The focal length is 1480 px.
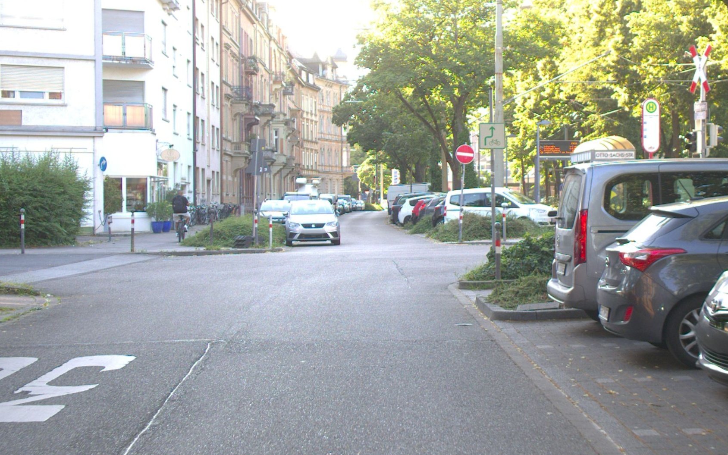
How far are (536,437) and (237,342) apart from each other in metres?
6.14

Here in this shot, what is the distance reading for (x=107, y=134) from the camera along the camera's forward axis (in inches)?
2281

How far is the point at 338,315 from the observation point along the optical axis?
18295 mm

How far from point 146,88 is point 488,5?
15.9 metres

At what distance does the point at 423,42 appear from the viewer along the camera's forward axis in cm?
6826

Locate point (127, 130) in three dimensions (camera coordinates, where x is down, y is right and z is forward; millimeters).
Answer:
(-3983, -9760, 61037)

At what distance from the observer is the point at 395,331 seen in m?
16.3

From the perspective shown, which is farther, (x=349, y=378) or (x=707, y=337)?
(x=349, y=378)

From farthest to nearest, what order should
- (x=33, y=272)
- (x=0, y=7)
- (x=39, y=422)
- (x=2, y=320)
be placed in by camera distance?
(x=0, y=7), (x=33, y=272), (x=2, y=320), (x=39, y=422)

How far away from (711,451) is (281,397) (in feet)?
11.7

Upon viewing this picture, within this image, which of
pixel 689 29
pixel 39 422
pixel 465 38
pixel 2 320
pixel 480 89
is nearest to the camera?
pixel 39 422

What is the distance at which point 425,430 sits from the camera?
980cm

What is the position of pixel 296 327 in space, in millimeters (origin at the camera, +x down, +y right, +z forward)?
(1123, -758, 16720)

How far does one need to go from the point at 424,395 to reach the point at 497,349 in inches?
124

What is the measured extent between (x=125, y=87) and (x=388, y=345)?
162 ft

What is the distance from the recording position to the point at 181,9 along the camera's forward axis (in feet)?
224

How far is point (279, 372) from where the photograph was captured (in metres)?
12.9

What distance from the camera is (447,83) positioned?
220 feet

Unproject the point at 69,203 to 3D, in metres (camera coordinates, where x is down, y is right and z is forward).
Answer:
(-0.67, -8.29, 41.61)

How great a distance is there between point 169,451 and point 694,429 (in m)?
3.46

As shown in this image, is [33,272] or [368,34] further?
[368,34]

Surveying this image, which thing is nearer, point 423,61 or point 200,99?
point 423,61

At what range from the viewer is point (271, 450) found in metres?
9.05
